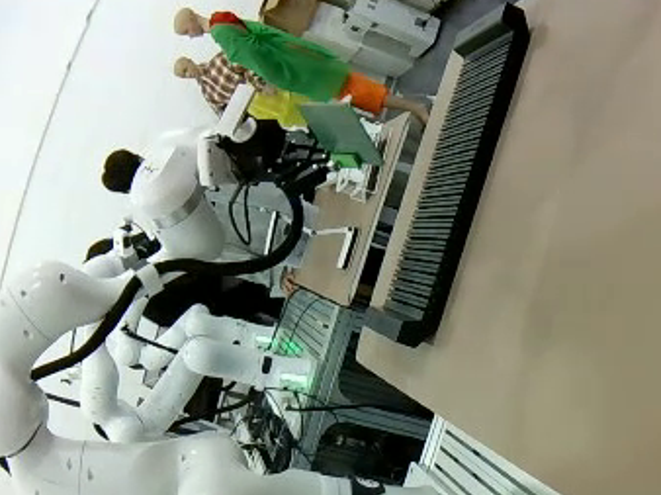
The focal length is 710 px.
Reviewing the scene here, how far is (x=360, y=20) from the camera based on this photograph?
479.4cm

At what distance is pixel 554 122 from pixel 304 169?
1.223 feet

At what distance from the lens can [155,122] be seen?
5218 mm

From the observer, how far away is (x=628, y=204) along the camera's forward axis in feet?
1.85

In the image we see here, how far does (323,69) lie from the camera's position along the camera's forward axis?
157.06 inches

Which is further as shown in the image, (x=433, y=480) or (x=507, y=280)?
(x=433, y=480)

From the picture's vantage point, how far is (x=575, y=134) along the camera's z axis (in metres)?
0.69

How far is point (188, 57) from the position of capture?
190.18 inches

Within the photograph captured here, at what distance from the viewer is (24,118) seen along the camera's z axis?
496.4 cm

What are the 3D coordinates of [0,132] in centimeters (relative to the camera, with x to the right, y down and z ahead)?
(-250.6, -91.2, 491.8)

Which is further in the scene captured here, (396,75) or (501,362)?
(396,75)

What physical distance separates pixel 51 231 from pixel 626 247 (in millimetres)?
5129

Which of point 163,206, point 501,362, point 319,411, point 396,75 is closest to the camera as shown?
point 501,362

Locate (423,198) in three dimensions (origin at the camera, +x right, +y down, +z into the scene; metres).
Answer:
(0.137, -0.074, 1.044)

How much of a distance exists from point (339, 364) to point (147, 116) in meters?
3.66

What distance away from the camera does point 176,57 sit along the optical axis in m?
5.21

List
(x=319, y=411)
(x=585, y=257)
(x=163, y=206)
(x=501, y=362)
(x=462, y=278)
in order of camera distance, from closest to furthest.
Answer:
(x=585, y=257), (x=501, y=362), (x=462, y=278), (x=163, y=206), (x=319, y=411)

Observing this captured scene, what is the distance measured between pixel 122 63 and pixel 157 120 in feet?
1.72

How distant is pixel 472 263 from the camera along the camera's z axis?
2.801ft

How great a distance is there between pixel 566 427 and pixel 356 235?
63.27 inches

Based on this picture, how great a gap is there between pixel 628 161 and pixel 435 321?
0.38m

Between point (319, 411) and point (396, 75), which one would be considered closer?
point (319, 411)

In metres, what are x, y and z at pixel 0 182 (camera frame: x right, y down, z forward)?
(-2.508, -0.534, 4.956)
